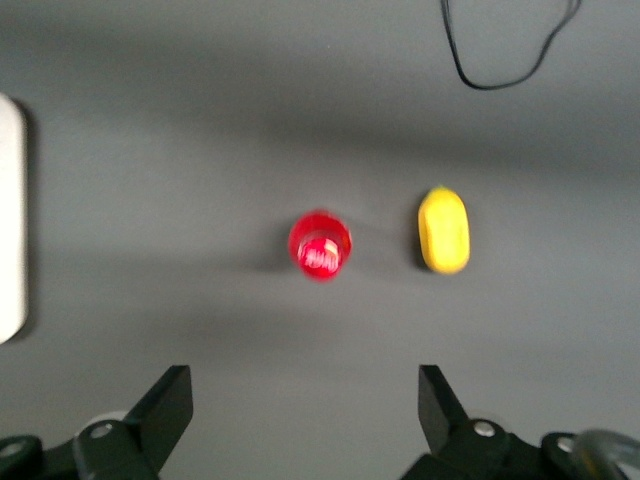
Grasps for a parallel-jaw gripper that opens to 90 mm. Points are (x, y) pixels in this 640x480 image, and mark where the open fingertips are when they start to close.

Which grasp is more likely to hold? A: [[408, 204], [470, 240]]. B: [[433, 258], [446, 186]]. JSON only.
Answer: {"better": "A", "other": "finger_hits_object"}

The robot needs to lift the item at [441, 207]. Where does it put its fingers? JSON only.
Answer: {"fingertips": [[401, 247], [476, 216]]}

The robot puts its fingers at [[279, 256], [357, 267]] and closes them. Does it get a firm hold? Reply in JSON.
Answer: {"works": true}

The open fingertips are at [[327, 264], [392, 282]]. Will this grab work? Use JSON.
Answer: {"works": false, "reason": "finger_hits_object"}

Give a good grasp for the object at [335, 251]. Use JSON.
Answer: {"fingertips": [[282, 253], [354, 237]]}

